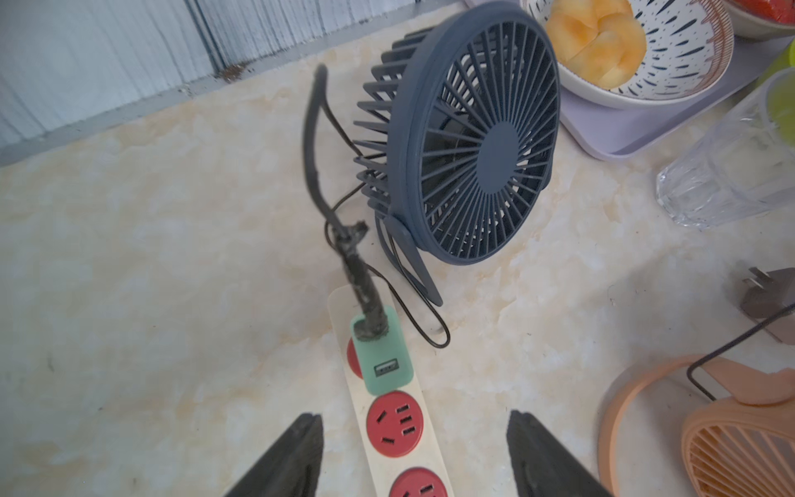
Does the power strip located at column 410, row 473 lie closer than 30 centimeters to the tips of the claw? yes
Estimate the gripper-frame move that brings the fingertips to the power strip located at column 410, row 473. right 0.2 centimeters, down 11.2 centimeters and forward 4.3 centimeters
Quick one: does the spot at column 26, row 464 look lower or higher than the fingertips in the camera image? lower
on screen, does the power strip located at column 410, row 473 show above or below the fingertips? below
